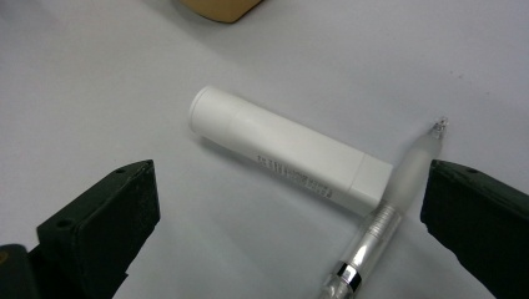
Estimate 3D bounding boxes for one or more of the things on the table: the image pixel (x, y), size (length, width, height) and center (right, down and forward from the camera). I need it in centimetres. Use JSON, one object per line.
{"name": "white cylindrical tube", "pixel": [342, 173], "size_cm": [8.5, 2.1, 2.3], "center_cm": [0.7, 0.1, 11.8]}

